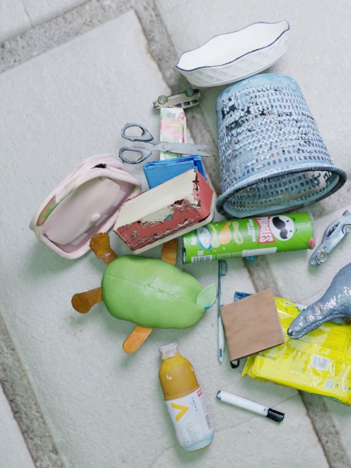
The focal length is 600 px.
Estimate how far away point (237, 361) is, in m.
1.086
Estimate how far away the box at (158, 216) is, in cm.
101.0
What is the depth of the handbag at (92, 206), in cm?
100.0
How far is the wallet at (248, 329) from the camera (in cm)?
104.7
